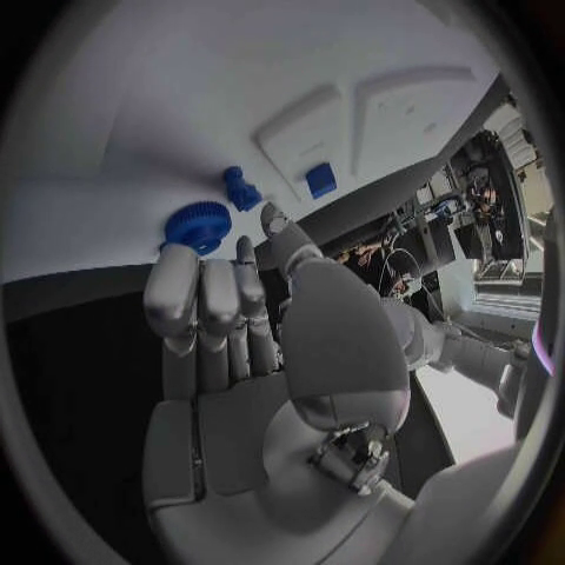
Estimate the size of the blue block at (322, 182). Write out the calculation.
Real size ≈ 1.9 cm
Edge pixels: (316, 166), (326, 193)
Size in pixels = sqrt((326 - 316)^2 + (193 - 166)^2) = 29 px
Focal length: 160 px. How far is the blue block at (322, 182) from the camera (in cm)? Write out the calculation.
Depth = focal length * real size / size in pixels = 160 * 1.9 / 29 = 10.5 cm
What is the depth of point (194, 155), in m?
0.068
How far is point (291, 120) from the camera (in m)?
0.067
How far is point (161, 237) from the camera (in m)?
0.116
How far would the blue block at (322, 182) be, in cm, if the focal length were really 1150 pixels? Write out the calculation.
Depth = focal length * real size / size in pixels = 1150 * 1.9 / 29 = 75.3 cm
